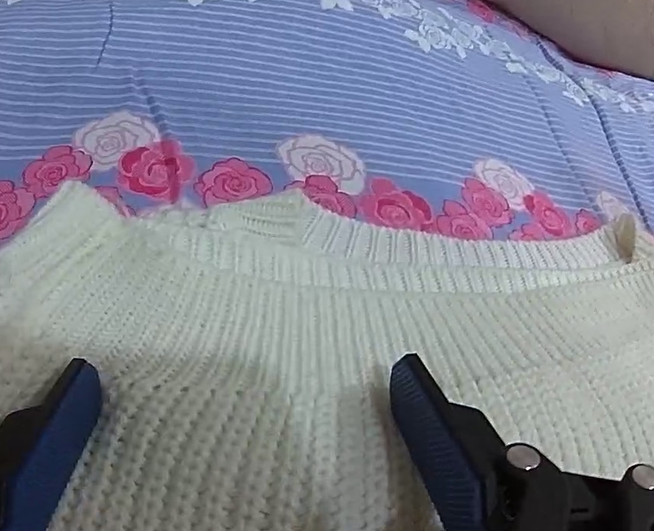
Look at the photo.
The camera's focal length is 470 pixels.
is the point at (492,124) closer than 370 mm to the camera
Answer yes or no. Yes.
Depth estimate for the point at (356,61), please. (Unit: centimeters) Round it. 25 cm.
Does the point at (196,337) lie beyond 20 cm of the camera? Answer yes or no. No.
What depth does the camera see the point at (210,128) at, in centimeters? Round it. 20 cm.
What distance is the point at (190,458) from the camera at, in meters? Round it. 0.10 m.
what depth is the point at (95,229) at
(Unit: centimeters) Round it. 14 cm.
